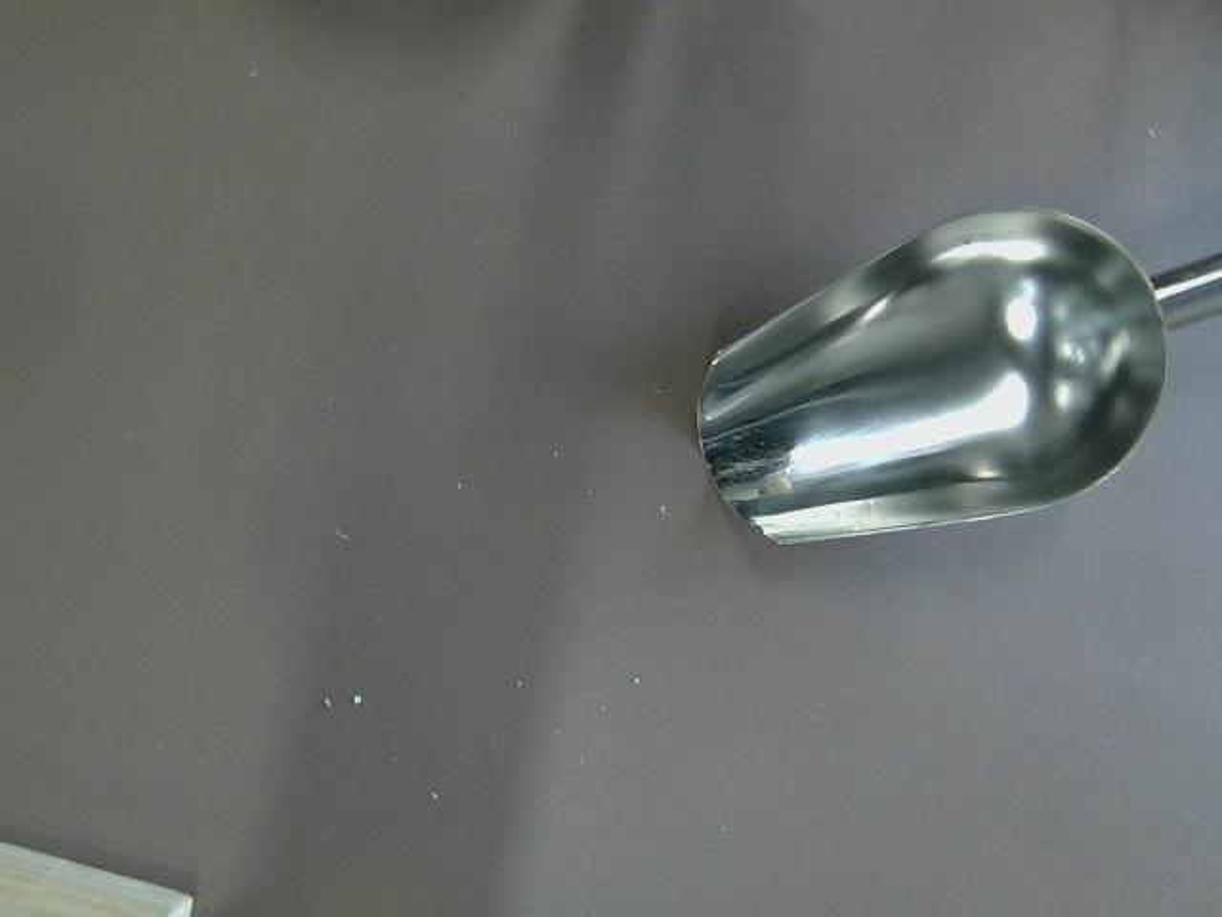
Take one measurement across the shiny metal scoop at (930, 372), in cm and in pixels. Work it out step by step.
Physical size: about 15.0 cm
Endpoints: (699, 402), (1165, 343)
Size in pixels = sqrt((1165 - 699)^2 + (402 - 343)^2) = 470 px
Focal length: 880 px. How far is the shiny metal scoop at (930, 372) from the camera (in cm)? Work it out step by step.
Distance from the camera = focal length * physical size / size in pixels = 880 * 15.0 / 470 = 28.1 cm
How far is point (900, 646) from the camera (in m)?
0.32
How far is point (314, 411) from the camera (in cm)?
32.5
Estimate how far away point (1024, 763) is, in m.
0.32
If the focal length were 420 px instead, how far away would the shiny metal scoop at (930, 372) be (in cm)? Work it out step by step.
Distance from the camera = focal length * physical size / size in pixels = 420 * 15.0 / 470 = 13.4 cm
